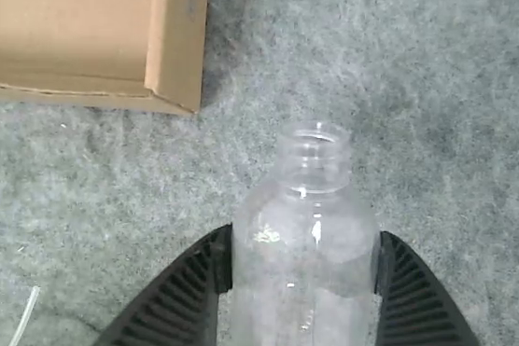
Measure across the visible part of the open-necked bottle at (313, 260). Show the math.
Real size ≈ 4.5 cm
Endpoints: (232, 260), (377, 261)
Size in the image = √((377 − 232)² + (261 − 260)²) = 145 px
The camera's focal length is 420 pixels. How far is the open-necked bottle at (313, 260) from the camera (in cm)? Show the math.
Distance from the camera = focal length × real size ÷ size in the image = 420 × 4.5 ÷ 145 = 13.0 cm
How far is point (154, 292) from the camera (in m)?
0.097
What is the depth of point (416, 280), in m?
0.109
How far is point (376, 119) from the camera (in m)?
0.193
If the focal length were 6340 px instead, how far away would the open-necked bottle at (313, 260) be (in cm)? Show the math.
Distance from the camera = focal length × real size ÷ size in the image = 6340 × 4.5 ÷ 145 = 196.8 cm
